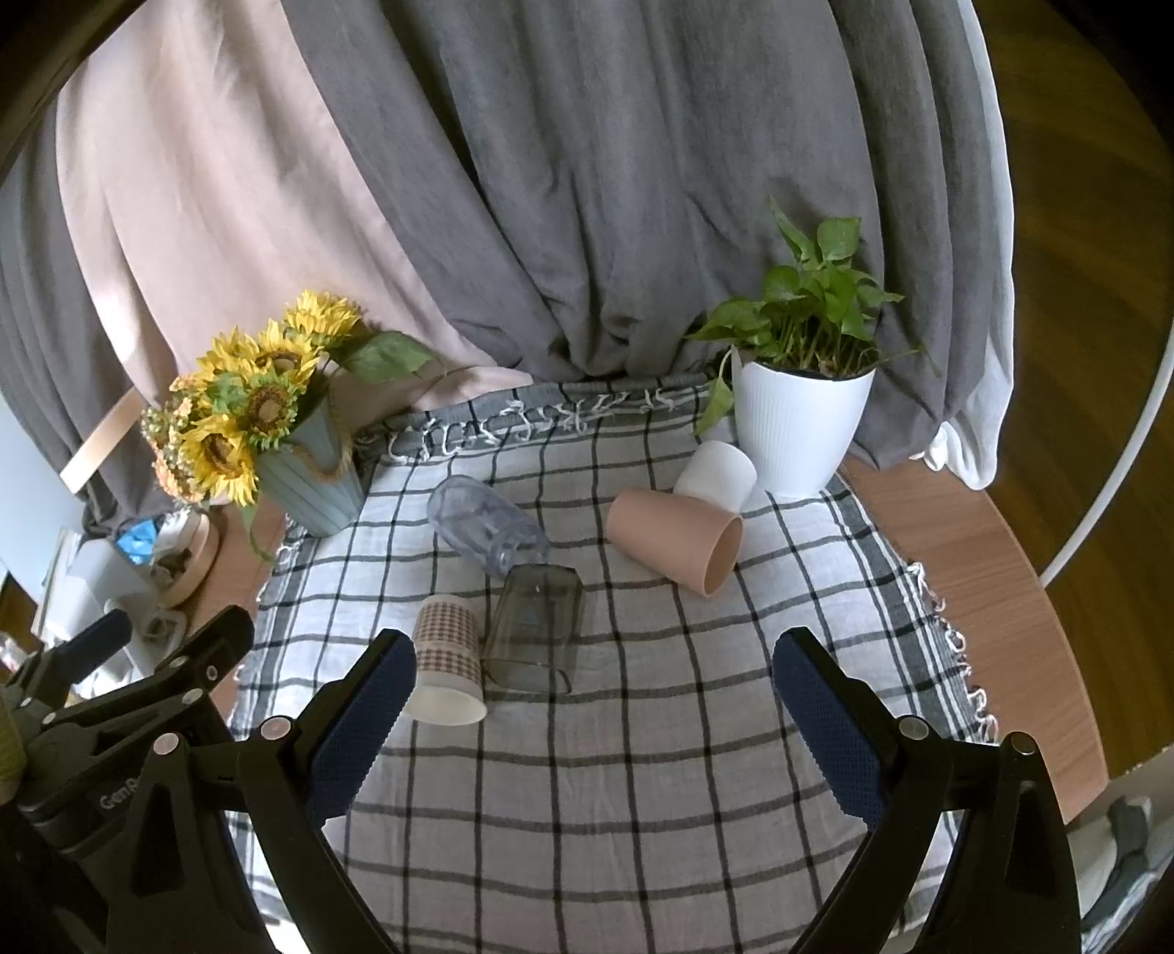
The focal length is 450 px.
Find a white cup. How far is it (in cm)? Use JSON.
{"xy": [716, 474], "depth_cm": 40.2}
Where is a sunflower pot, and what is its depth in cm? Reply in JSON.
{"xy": [312, 481], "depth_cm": 43.9}
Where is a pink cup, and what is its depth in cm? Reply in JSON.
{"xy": [676, 540], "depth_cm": 35.6}
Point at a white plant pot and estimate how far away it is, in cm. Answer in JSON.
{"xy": [797, 423], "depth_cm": 36.3}
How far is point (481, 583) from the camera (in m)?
0.427
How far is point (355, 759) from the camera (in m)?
0.073
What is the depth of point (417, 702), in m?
0.297
